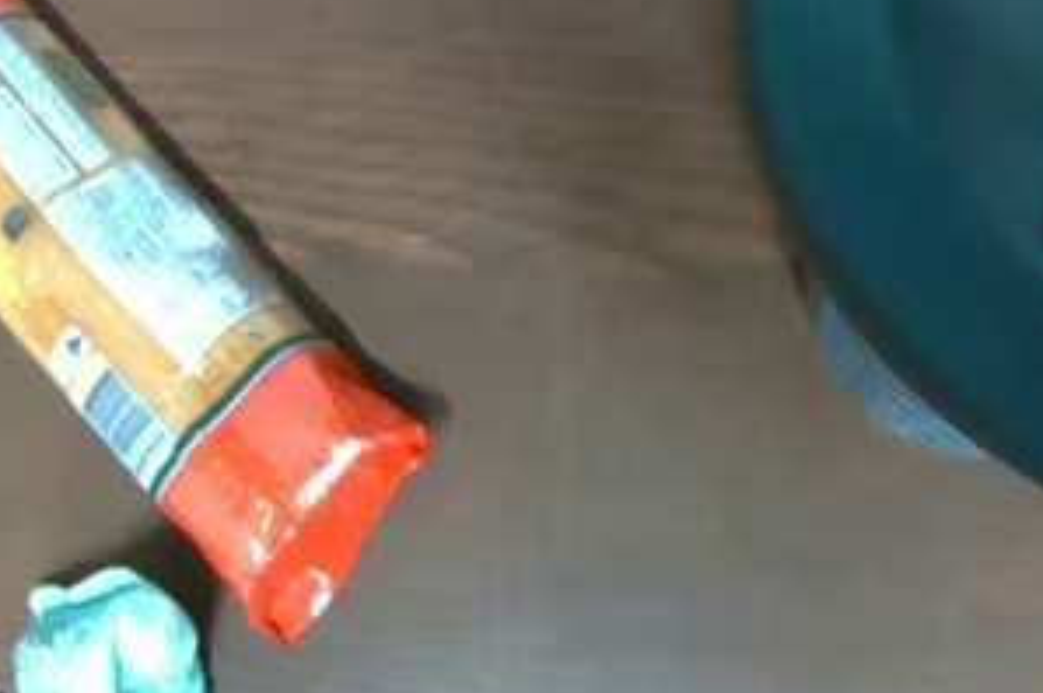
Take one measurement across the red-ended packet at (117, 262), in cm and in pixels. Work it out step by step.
Physical size ~ 8.1 cm
Opposite edges: (22, 344), (198, 194)
Size in pixels = sqrt((198 - 22)**2 + (344 - 194)**2) = 231 px
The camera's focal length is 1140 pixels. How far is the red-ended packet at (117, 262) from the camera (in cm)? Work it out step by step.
Distance from the camera = focal length * physical size / size in pixels = 1140 * 8.1 / 231 = 40.0 cm
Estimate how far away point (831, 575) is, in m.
0.386
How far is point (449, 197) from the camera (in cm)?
42.7
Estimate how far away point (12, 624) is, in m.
0.403
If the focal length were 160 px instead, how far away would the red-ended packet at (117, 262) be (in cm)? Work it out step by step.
Distance from the camera = focal length * physical size / size in pixels = 160 * 8.1 / 231 = 5.6 cm
